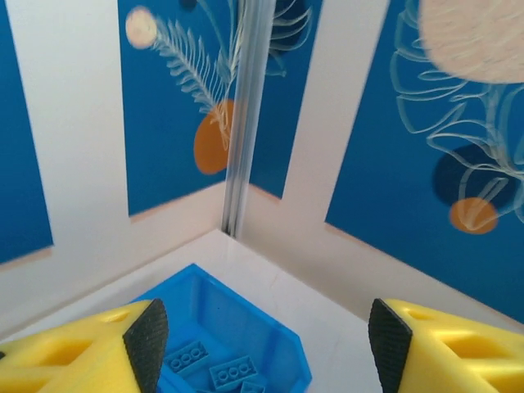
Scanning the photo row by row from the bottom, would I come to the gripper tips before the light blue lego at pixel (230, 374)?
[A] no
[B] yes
[A] no
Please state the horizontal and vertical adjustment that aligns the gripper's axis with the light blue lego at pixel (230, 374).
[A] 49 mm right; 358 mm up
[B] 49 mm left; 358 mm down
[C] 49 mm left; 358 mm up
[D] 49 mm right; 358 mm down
[B] 49 mm left; 358 mm down
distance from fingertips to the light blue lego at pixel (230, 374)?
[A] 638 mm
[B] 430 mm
[B] 430 mm
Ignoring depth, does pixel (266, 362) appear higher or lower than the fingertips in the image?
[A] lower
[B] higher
[A] lower
